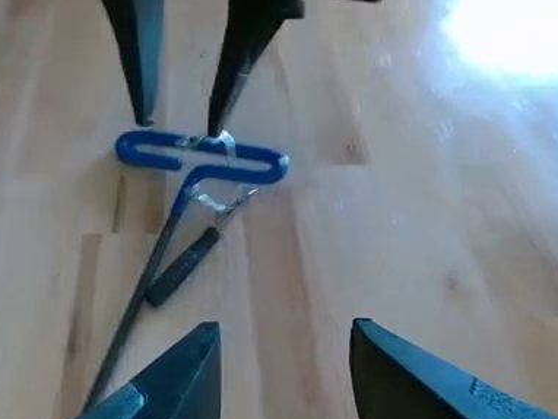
sideways offset the blue-handled hex key @ 192,186 vs gripper
Give it in cm. Use signs: + is right. -4.2
Measured only along the gripper's pointing direction, how far away from the fingertips is the blue-handled hex key @ 192,186 in cm? 18.1
